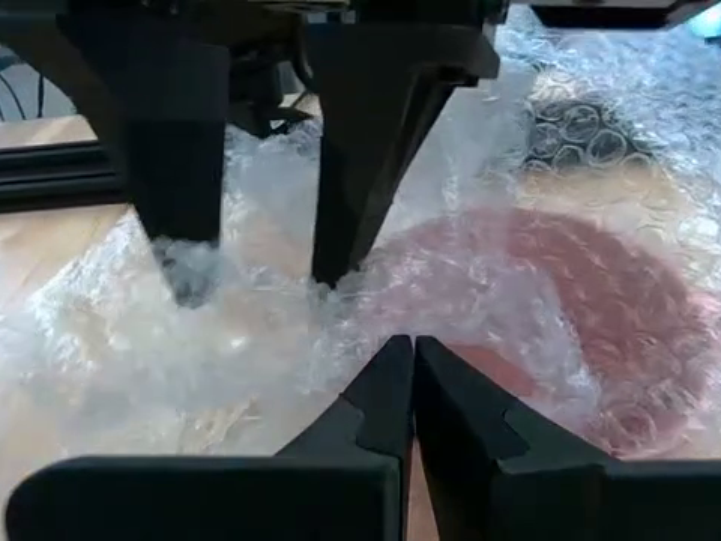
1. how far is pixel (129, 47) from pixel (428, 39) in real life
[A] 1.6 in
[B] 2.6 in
[B]
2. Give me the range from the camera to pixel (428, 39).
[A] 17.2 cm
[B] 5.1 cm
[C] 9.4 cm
[C]
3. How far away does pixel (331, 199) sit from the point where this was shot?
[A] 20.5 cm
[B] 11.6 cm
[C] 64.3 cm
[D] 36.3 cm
[B]
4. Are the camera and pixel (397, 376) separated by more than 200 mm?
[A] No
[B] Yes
[A]
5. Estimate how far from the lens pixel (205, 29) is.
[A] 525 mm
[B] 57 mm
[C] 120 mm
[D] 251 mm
[C]
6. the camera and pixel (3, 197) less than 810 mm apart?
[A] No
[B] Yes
[B]
